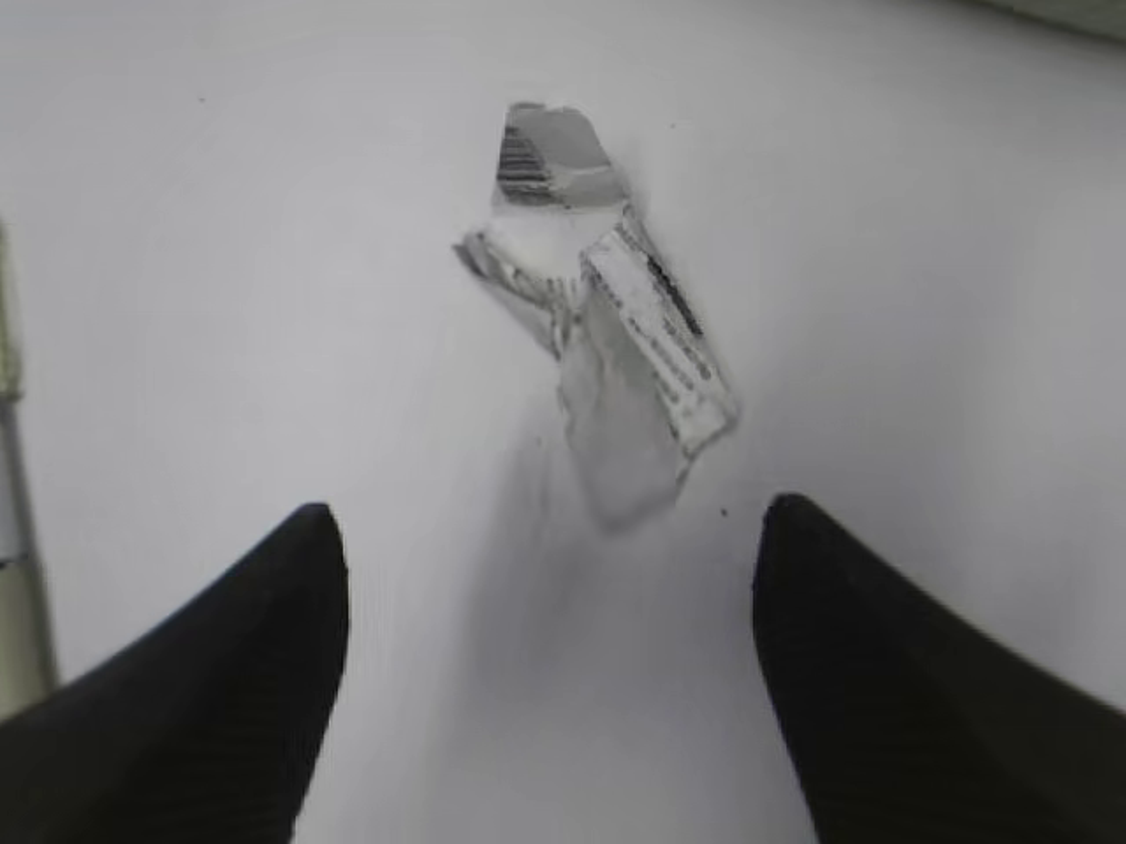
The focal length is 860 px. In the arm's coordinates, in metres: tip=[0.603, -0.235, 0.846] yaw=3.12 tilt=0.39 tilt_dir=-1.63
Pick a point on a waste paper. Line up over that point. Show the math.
Waste paper: pixel (599, 352)
Going straight down, the gripper lands at: (548, 507)
Error right in the picture ≈ 0.011 m
Error up in the picture ≈ 0.031 m
Picture right, in the arm's axes = (cos(yaw), sin(yaw)) = (cos(3.12), sin(3.12)) = (-1.000, 0.022)
Picture up, in the arm's axes = (-sin(yaw), cos(yaw)) = (-0.022, -1.000)
Move = error right × picture right + error up × picture up = 0.011 × (-1.000, 0.022) + 0.031 × (-0.022, -1.000) = (-0.012, -0.031) m
Target = tip + move = (0.603, -0.235) + (-0.012, -0.031) = (0.591, -0.266) m
Distance to move = √((-0.012)² + (-0.031)²) = 0.033 m
Lined up before moving (within 0.02 m)? 0.033 ≥ 0.02, so no
